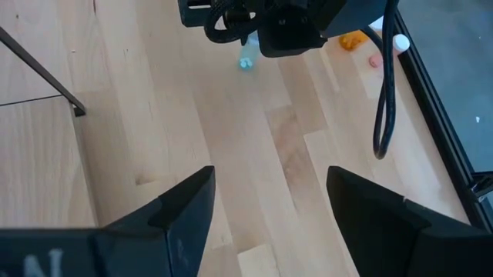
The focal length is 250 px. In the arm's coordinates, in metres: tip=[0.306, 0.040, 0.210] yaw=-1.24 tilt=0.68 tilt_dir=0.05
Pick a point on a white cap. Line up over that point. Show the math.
White cap: at (401, 42)
Spot straight below the gripper: (217, 200)
Offset right in the image ~ 0.271 m
Offset up in the image ~ 0.238 m
Image right, in the arm's axes = (cos(yaw), sin(yaw)) = (cos(-1.24), sin(-1.24)) = (0.325, -0.946)
Image up, in the arm's axes = (-sin(yaw), cos(yaw)) = (0.946, 0.325)
Move = offset right * image right + offset up * image up = 0.271 * (0.325, -0.946) + 0.238 * (0.946, 0.325) = (0.313, -0.179) m
Target = tip + move = (0.306, 0.040) + (0.313, -0.179) = (0.619, -0.139) m
Distance to move = sqrt(0.313**2 + (-0.179)**2) = 0.361 m
Lined up already (within 0.02 m)? 0.361 >= 0.02, so no
